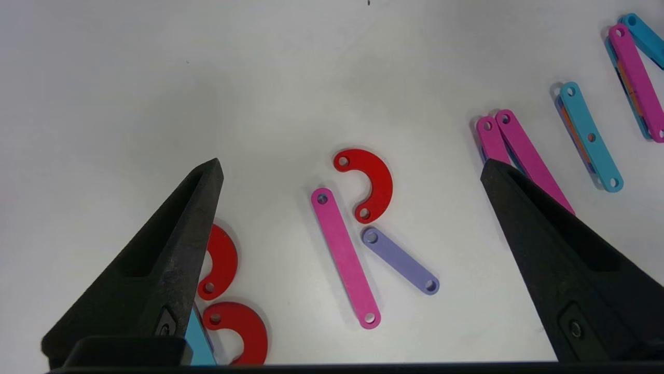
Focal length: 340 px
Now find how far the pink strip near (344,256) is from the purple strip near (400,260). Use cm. 5.4cm
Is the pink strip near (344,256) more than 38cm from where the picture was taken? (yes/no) no
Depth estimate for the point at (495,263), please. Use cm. 32.2cm
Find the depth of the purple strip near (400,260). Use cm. 30.5cm
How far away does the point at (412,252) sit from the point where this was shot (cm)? 31.3cm
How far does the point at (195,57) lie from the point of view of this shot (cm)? 29.7cm
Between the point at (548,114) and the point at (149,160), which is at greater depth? the point at (548,114)
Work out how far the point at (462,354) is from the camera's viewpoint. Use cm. 31.4cm
